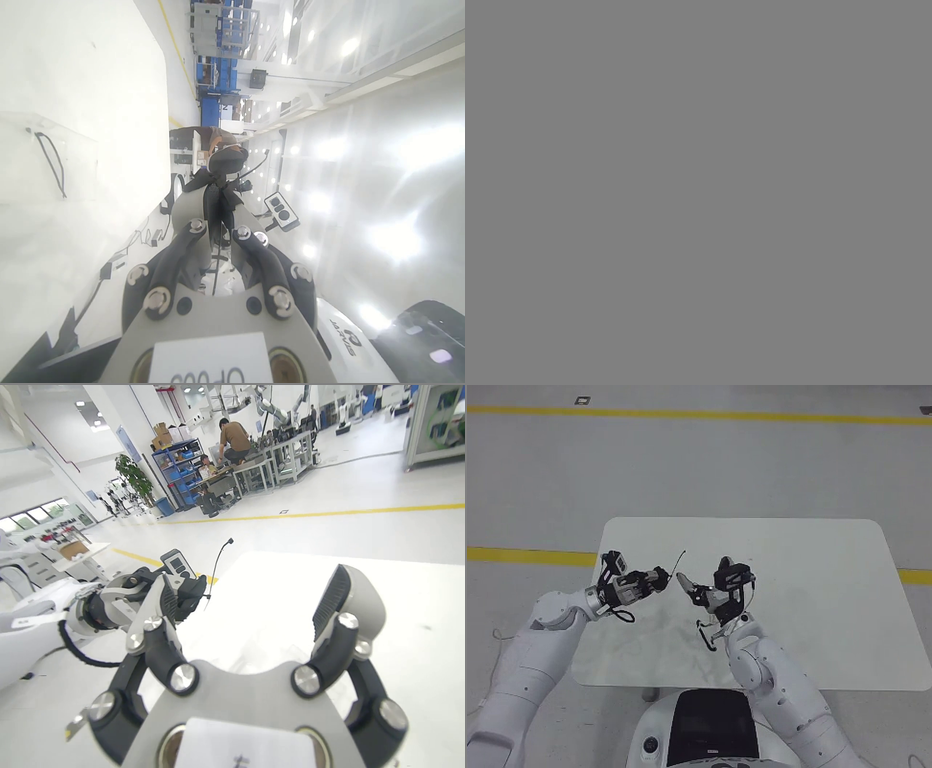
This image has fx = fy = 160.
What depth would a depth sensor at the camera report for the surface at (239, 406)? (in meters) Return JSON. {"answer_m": 3.68}
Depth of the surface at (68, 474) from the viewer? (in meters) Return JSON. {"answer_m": 4.93}
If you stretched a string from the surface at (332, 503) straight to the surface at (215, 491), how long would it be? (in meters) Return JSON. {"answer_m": 2.66}
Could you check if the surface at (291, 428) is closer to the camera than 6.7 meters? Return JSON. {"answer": true}
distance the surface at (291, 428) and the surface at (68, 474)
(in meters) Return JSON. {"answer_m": 6.56}
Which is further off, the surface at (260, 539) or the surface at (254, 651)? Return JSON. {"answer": "surface at (260, 539)"}
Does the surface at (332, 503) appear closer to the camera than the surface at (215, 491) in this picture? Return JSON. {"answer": true}
